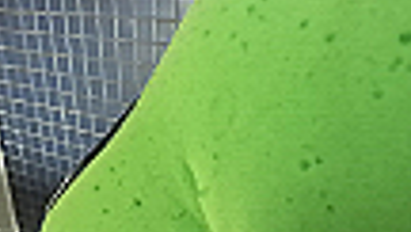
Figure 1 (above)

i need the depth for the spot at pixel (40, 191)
109.4 centimetres.
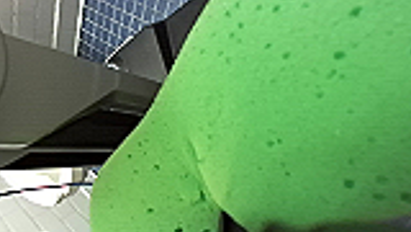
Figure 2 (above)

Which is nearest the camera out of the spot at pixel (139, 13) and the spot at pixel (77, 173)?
The spot at pixel (77, 173).
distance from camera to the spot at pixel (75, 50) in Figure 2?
107.9 centimetres.
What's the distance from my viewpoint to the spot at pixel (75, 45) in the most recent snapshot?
107.2 centimetres.
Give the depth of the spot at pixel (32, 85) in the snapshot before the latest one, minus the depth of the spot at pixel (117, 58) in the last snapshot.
35.1 centimetres.
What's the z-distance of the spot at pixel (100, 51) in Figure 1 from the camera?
81.6 centimetres.
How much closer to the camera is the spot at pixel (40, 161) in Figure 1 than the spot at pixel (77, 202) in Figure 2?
25.0 centimetres.
